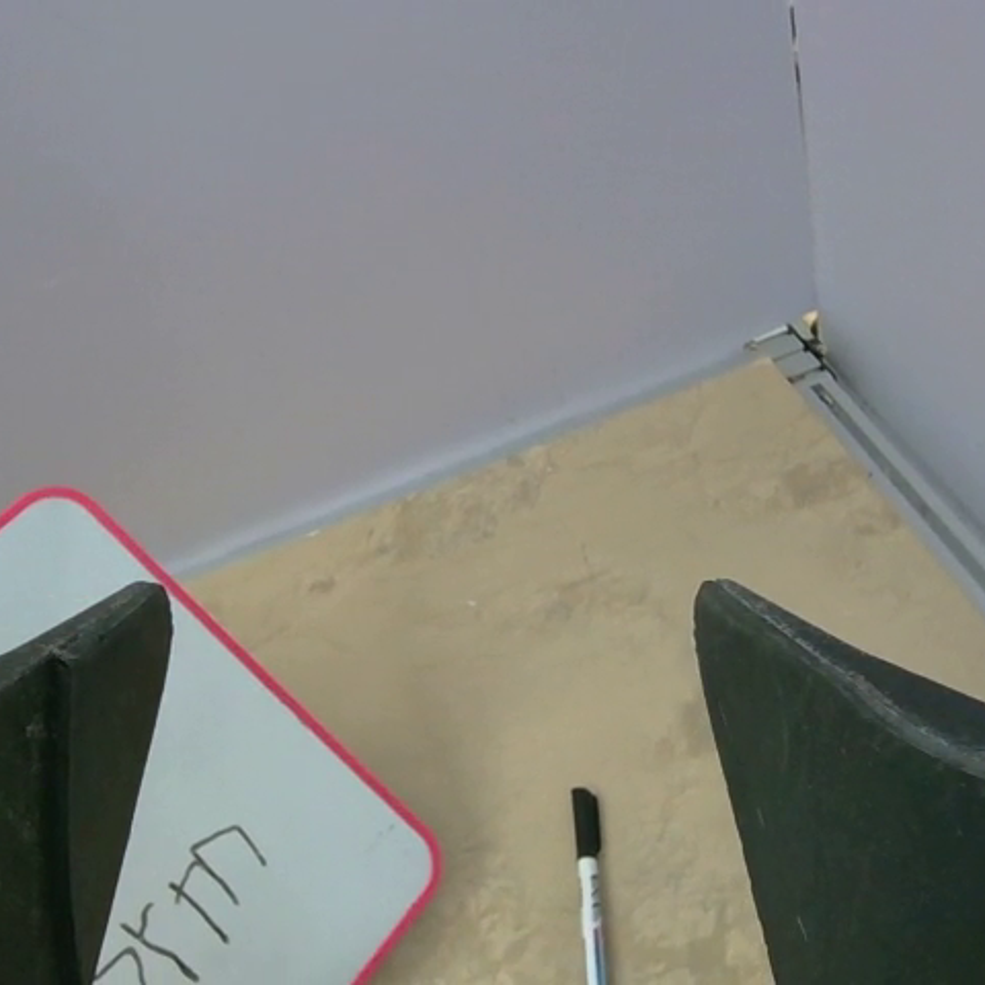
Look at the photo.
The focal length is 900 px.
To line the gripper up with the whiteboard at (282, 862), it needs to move 8.0cm left.
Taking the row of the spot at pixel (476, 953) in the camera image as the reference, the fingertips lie above it.
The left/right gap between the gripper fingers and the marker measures 8.3cm right.
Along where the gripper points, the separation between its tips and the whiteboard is 6.0cm.
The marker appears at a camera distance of 50.2cm.
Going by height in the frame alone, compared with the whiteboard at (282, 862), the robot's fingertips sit higher.
